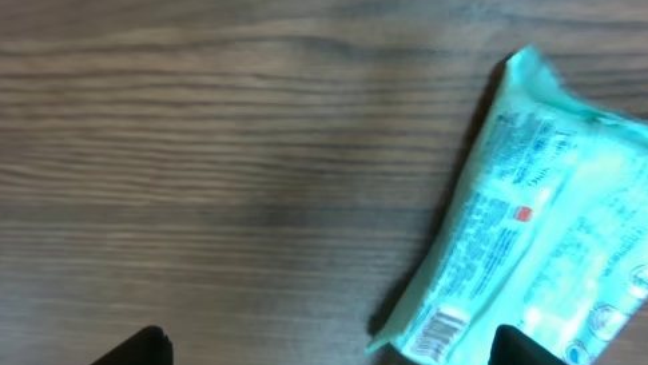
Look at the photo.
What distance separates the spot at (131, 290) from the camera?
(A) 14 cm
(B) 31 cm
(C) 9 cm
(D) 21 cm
(D) 21 cm
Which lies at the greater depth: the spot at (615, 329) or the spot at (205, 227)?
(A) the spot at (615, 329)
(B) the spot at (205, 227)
(B) the spot at (205, 227)
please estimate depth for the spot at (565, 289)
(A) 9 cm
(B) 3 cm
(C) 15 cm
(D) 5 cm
(C) 15 cm
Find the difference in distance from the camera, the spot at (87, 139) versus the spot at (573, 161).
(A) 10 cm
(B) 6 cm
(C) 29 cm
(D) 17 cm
(B) 6 cm
